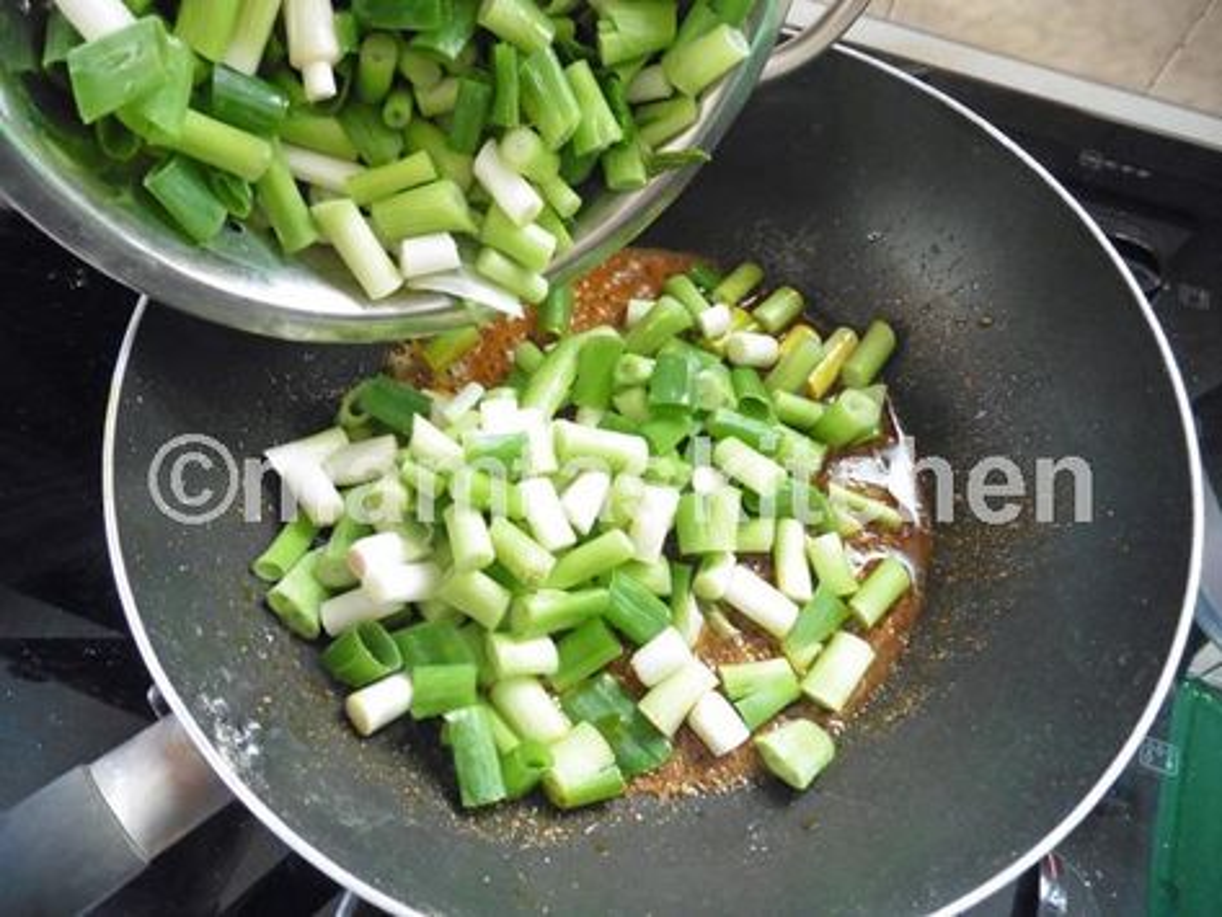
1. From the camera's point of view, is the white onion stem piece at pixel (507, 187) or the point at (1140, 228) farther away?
the point at (1140, 228)
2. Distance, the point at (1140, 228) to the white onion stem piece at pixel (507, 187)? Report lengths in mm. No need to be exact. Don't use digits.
two hundred fifteen millimetres
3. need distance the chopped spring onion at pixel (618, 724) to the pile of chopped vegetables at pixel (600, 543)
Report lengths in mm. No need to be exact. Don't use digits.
forty-nine millimetres
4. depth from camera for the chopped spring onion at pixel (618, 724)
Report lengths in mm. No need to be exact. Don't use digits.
four hundred eighty-nine millimetres
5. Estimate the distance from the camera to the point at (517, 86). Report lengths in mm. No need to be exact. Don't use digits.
four hundred forty-four millimetres
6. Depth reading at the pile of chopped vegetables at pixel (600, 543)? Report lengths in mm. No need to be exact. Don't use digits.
four hundred ninety millimetres
